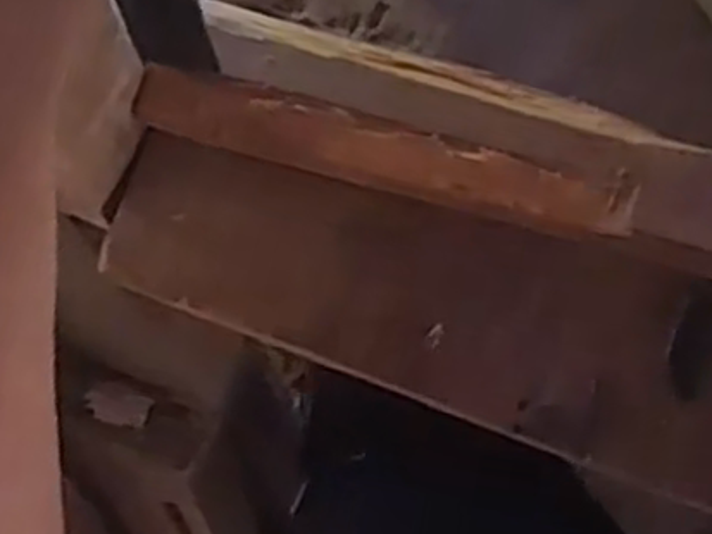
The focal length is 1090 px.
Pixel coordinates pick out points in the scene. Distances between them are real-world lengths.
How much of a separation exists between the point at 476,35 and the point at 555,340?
9.9 cm

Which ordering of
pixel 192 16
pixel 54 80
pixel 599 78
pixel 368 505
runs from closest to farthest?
pixel 54 80
pixel 192 16
pixel 599 78
pixel 368 505

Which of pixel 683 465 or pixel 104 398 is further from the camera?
pixel 104 398

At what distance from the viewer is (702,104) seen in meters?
0.316

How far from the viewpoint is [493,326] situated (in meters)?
0.311

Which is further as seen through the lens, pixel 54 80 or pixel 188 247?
pixel 188 247

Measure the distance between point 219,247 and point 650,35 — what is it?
146mm

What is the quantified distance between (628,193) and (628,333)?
4.1 centimetres

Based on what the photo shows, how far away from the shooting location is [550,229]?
0.987 ft

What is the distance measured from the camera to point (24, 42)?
0.710ft

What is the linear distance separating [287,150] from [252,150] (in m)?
0.011

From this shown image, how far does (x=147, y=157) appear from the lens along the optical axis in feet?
1.119

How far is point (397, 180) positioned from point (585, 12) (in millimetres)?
86

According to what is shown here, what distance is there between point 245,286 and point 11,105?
11.6 cm

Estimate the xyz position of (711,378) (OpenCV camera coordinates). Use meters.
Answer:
(0.100, 0.032, 0.302)

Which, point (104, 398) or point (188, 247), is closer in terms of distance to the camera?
point (188, 247)

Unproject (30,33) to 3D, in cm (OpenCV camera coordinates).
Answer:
(-6.1, -4.5, 21.6)

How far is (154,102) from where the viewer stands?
0.329m

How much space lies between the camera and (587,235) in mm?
298

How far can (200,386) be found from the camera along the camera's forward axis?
1.847ft

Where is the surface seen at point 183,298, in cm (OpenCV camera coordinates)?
(-4.9, 0.9, 33.0)

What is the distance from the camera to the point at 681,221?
28.9cm

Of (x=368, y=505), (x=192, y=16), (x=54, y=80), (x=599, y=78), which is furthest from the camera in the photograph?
(x=368, y=505)
